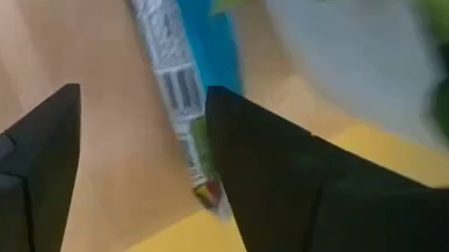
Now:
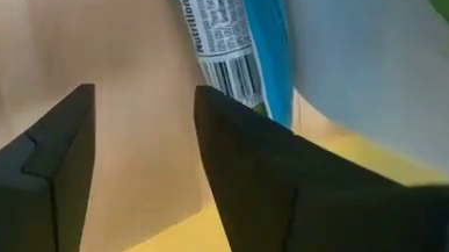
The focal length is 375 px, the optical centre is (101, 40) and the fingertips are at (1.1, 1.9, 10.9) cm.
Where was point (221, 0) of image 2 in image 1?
[166, 17]
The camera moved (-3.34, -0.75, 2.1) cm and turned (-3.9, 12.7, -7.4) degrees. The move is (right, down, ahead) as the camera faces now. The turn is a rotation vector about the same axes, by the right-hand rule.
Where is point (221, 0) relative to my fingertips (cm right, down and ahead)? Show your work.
Match in image 1: (166, 17)
Lens distortion: small
Corrected for the turn = (166, 17) rotated by (3.9, -12.7, 7.4) degrees = (87, -5)
Disparity in x = 87 - 221 = -134 px
Pixels from centre = 87 - 101 = -14 px
Depth = (focal length * move right - pixels from centre * move ahead) / disparity = (375 * (-3.34) - (-14) * 2.1) / (-134) = (-1252.5 - (-29.4)) / (-134) = -1223.1 / (-134) = 9.1 cm
Right of the camera = (x - centre x) * depth / focal length = (221 - 101) * 9.1 / 375 = 2.9 cm
Down from the camera = (y - centre y) * depth / focal length = (0 - 40) * 9.1 / 375 = -1.0 cm
From the fingertips = (right, down, depth) - fingertips = (2.9, -1.0, 9.1) - (1.1, 1.9, 10.9) = (1.8, -2.9, -1.8) cm
Between the fingers? no
